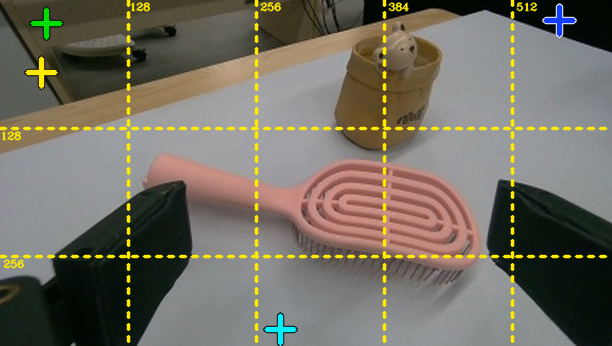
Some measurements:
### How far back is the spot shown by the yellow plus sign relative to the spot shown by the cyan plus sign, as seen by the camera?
90.5 centimeters

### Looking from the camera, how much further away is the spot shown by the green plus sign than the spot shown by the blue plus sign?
43.1 centimeters

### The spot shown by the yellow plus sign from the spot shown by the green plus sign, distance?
16.7 centimeters

